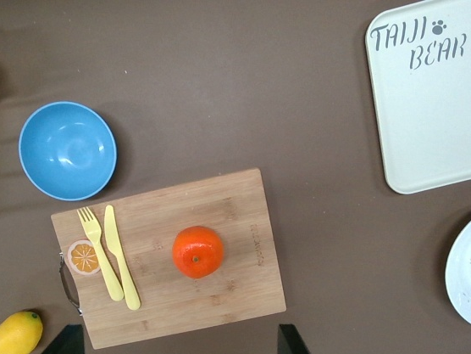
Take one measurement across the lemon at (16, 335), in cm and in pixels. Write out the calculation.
True size: about 6.5 cm
Opposite edges: (4, 321), (30, 352)
Size in the image = sqrt((30 - 4)^2 + (352 - 321)^2) = 40 px
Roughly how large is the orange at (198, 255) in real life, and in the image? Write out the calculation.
True size: about 7.4 cm
Opposite edges: (198, 226), (198, 278)
Size in the image = 278 - 226 = 52 px
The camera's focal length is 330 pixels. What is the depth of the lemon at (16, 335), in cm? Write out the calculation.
Distance = focal length * true size / size in the image = 330 * 6.5 / 40 = 53.6 cm
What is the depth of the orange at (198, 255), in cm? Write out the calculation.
Distance = focal length * true size / size in the image = 330 * 7.4 / 52 = 47.0 cm
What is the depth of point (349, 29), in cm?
46.8
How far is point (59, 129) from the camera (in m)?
0.47
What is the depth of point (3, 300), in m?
0.55
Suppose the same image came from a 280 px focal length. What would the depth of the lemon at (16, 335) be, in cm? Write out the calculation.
Distance = focal length * true size / size in the image = 280 * 6.5 / 40 = 45.5 cm
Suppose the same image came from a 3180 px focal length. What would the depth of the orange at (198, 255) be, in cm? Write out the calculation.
Distance = focal length * true size / size in the image = 3180 * 7.4 / 52 = 452.5 cm
